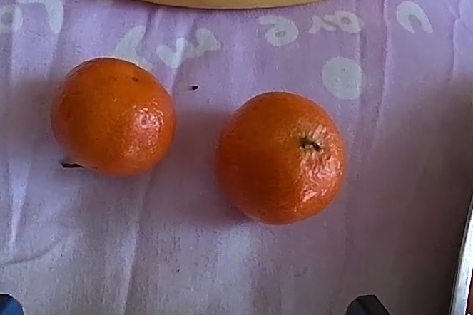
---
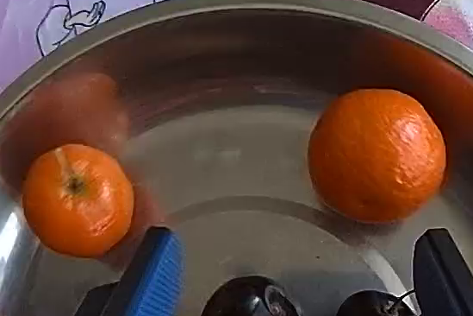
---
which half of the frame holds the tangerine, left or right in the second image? Right.
